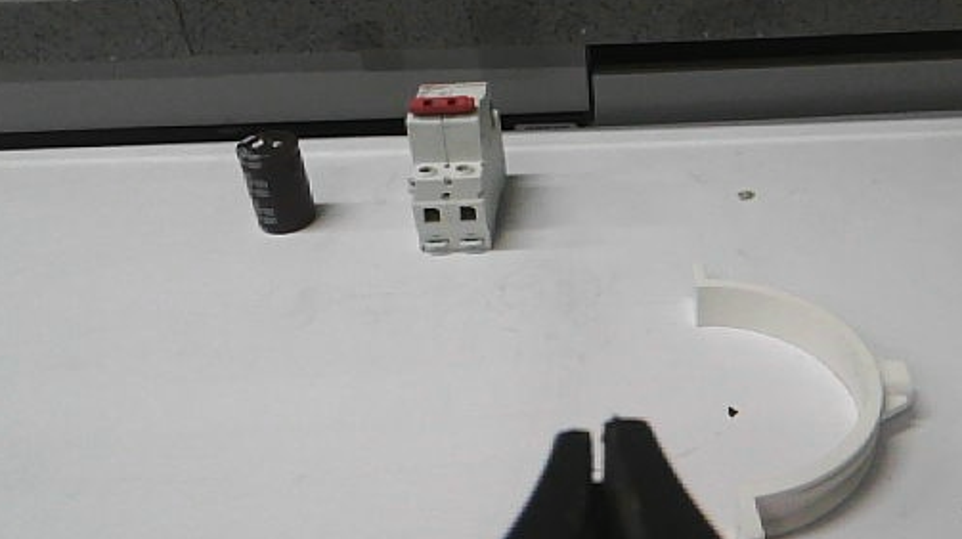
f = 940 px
Which way should the end effector shift to line up with the black capacitor, left or right?
The black capacitor? left.
What is the depth value of the black capacitor? Roughly is fine.
I'd say 47 centimeters.
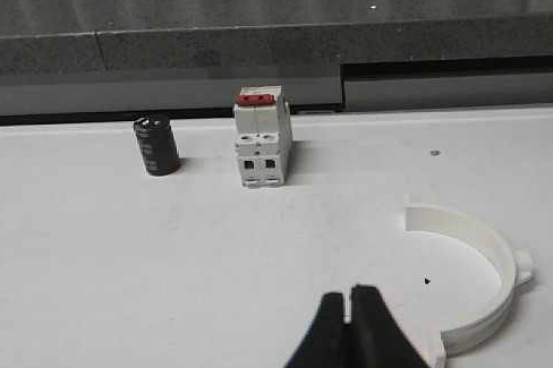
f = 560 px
Which way should the end effector shift to line up with the black capacitor, left or right?
The black capacitor? left.
What is the depth value of the black capacitor? Roughly is fine.
I'd say 47 centimeters.
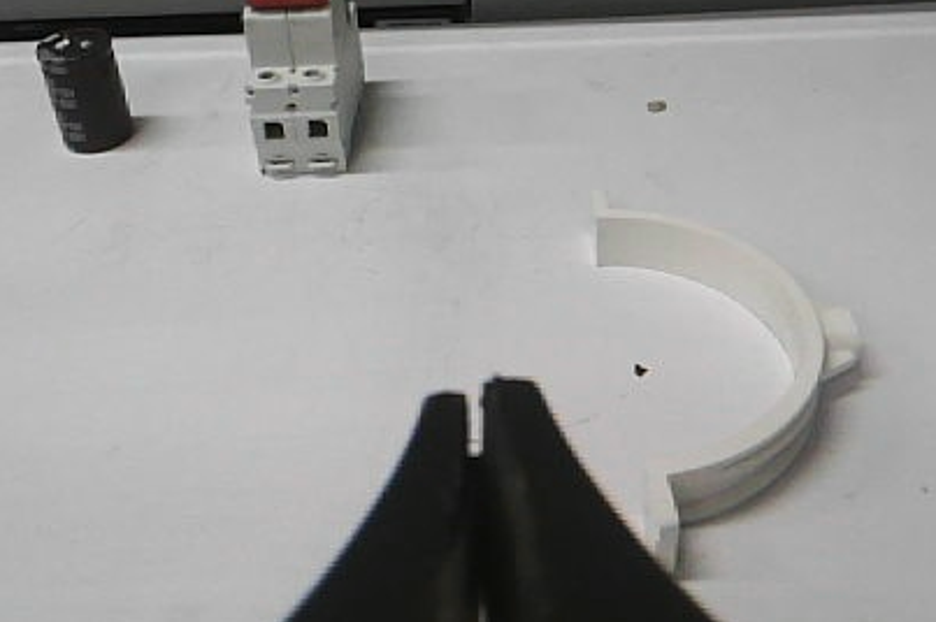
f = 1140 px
Which way should the end effector shift to line up with the black capacitor, left or right?
The black capacitor? left.
What is the depth value of the black capacitor? Roughly is fine.
I'd say 47 centimeters.
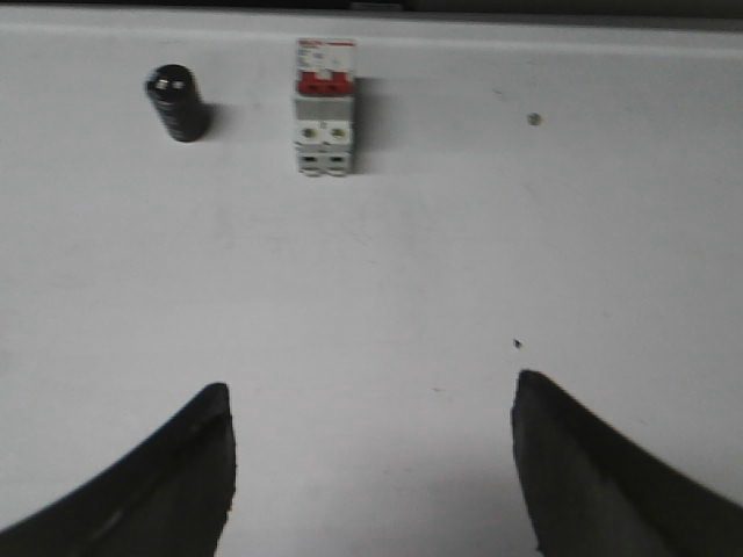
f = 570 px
Which way should the end effector shift to line up with the black capacitor, left or right?
The black capacitor? left.
What is the depth value of the black capacitor? Roughly is fine.
I'd say 35 centimeters.
